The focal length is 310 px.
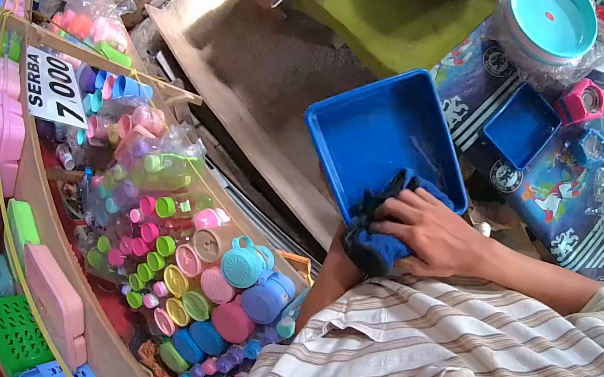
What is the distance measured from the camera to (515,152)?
0.742 metres

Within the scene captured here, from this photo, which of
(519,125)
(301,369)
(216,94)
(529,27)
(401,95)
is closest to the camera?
(301,369)

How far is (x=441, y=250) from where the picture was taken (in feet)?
1.129

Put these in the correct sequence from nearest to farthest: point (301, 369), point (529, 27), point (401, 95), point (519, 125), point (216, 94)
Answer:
point (301, 369), point (401, 95), point (529, 27), point (519, 125), point (216, 94)

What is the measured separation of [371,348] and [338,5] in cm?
103.8

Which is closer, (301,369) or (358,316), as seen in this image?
(301,369)

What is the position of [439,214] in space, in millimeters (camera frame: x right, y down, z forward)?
(165, 36, 353)

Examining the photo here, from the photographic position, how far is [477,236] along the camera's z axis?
339mm

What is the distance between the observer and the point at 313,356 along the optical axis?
1.056 ft

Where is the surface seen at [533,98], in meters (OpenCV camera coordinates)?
(0.700, -0.256, 0.721)

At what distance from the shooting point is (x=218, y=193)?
0.954m

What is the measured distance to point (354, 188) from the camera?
1.312 ft

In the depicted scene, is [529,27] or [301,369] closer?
[301,369]

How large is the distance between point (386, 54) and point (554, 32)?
21.70 inches

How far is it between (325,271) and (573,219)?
87.1 cm

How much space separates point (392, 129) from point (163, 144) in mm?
651

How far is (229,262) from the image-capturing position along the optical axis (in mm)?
768

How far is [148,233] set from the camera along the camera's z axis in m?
0.827

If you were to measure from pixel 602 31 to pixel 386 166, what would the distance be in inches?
37.56

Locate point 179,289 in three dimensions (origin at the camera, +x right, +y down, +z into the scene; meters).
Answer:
(-0.374, 0.306, 0.840)

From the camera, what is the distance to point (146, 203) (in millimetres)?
825

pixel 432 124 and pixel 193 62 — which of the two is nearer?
pixel 432 124

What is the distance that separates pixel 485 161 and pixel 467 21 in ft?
1.600
